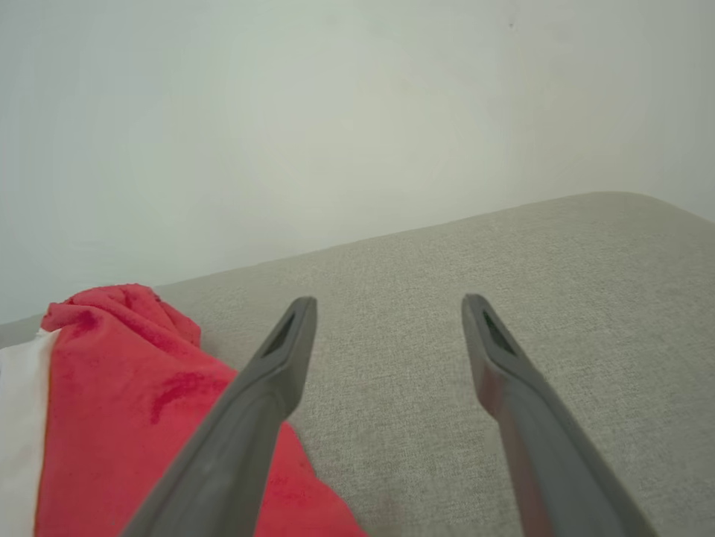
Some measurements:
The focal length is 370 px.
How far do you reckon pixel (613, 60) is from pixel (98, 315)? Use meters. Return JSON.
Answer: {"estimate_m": 0.675}
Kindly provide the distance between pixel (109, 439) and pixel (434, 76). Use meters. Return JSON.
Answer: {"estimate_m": 0.546}
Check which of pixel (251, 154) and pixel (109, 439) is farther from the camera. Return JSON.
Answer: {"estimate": "pixel (251, 154)"}
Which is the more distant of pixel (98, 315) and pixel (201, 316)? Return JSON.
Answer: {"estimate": "pixel (201, 316)"}
